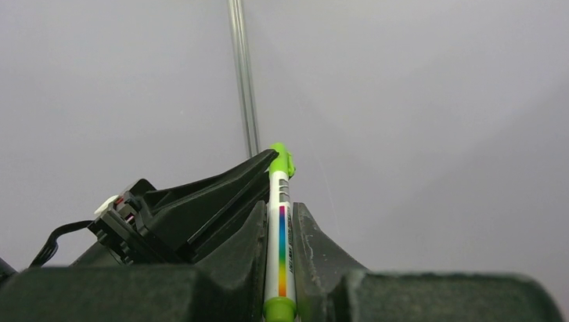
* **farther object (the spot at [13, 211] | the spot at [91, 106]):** the spot at [91, 106]
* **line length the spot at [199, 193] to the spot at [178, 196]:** 4.7 centimetres
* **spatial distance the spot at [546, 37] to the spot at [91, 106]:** 81.0 centimetres
